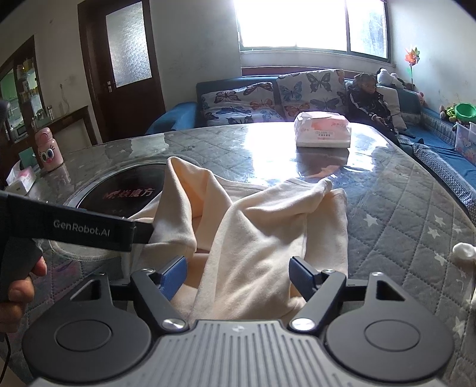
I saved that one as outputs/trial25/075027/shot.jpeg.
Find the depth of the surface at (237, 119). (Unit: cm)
157 centimeters
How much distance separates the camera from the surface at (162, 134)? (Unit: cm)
64 centimeters
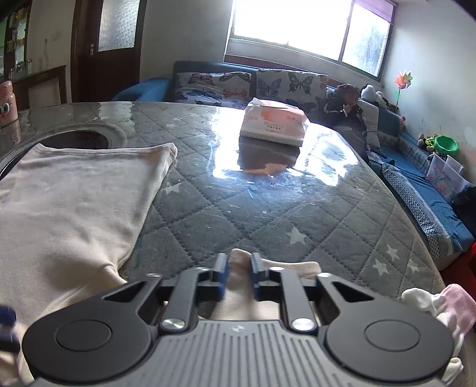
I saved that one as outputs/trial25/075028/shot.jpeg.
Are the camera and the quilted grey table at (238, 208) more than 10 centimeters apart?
Yes
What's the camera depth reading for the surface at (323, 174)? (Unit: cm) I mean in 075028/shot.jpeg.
33 centimeters
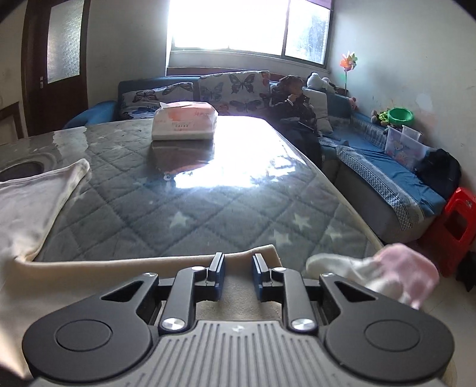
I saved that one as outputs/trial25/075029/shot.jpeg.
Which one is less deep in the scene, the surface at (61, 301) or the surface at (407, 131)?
The surface at (61, 301)
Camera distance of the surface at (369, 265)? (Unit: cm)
17 centimeters
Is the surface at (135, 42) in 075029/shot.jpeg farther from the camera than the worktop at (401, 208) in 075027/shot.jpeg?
Yes
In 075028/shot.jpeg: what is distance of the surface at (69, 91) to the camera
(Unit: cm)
162 centimeters
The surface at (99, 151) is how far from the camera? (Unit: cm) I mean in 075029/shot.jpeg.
35 centimeters
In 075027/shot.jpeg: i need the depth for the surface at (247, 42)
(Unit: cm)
214 centimeters
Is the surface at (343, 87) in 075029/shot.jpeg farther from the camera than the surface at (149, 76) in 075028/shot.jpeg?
Yes
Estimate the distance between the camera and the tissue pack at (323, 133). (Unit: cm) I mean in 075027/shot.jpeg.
42 centimeters
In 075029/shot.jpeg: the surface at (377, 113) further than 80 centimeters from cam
Yes
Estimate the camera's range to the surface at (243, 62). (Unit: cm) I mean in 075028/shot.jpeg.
191 centimeters
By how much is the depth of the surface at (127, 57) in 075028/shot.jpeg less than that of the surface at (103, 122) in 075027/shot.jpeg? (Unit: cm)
40 centimeters
